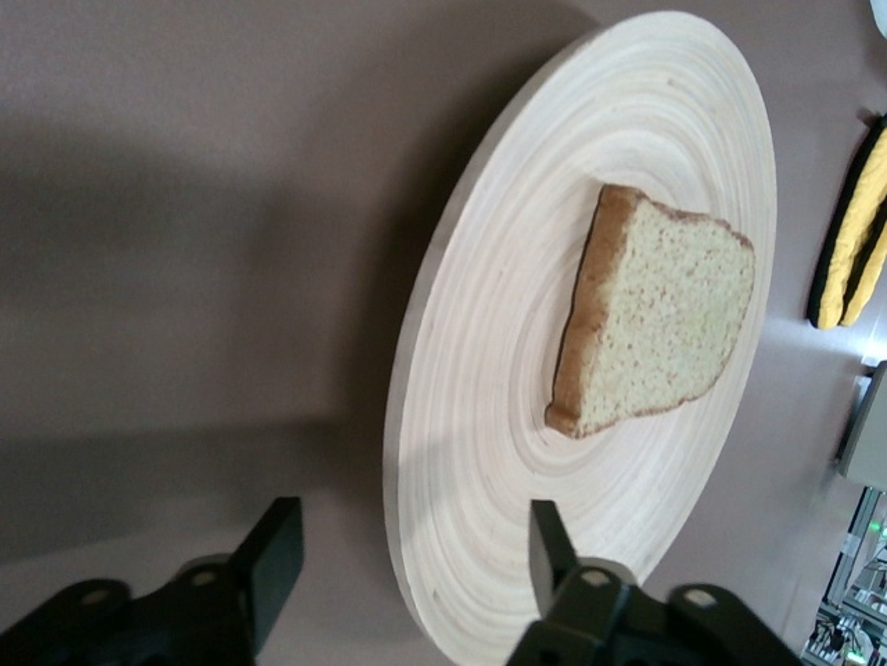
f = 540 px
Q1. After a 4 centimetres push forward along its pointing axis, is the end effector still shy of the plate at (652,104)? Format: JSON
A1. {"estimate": true}

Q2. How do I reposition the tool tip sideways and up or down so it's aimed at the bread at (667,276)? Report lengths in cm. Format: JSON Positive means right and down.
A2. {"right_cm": 12.0, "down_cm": -8.4}

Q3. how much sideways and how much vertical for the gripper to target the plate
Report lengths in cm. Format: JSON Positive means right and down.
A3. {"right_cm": 9.8, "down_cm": -15.7}

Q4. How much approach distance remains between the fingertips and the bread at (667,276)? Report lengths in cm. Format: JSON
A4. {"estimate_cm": 11.2}

